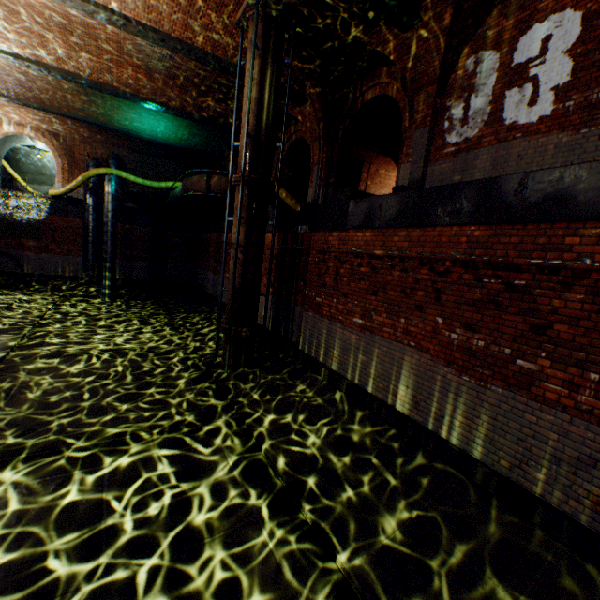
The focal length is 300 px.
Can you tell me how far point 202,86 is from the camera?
473 inches

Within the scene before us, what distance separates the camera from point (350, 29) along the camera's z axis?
8094mm

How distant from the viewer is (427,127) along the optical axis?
788 centimetres

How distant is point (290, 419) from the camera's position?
6.50 m

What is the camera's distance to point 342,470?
5078mm

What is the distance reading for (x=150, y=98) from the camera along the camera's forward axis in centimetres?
1284

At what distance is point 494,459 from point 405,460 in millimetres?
1301

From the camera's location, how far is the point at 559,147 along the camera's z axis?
5.66m

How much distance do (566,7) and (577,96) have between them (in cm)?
179

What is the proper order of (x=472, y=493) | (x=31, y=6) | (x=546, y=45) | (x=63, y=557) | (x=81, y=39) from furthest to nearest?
(x=81, y=39)
(x=31, y=6)
(x=546, y=45)
(x=472, y=493)
(x=63, y=557)

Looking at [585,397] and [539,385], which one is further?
[539,385]

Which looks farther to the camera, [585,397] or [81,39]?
[81,39]

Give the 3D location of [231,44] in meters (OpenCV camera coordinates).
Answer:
(-2.08, -7.70, 9.05)

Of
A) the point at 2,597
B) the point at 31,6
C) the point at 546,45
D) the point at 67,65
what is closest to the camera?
the point at 2,597

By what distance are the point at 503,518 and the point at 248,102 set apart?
31.7 ft

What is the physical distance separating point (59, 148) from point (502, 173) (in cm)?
2422

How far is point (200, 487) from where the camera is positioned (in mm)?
4840

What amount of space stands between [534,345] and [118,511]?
623 centimetres

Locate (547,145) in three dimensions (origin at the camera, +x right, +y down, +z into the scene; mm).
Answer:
(4808, -2990, 5816)

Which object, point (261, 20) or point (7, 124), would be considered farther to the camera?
point (7, 124)

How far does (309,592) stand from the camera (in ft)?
11.1

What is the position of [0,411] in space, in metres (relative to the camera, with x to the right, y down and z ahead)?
(-6.06, 2.25, 6.07)

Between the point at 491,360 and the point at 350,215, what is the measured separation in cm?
435
